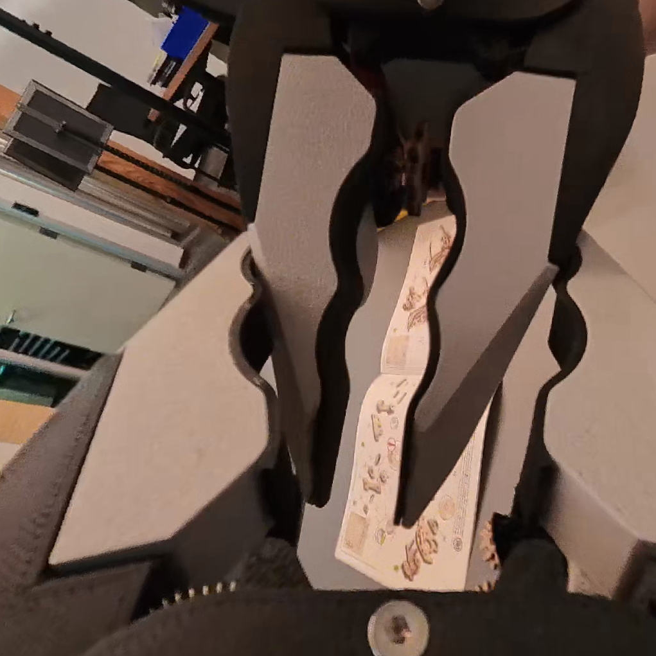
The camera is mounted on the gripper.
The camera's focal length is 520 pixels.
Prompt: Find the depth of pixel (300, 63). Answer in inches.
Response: 4.6

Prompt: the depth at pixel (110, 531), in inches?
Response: 2.8

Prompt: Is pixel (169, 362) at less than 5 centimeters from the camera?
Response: No.

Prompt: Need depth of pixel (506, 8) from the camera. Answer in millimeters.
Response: 99

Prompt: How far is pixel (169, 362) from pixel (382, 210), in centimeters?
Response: 7.1

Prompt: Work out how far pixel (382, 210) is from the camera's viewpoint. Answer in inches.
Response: 5.4

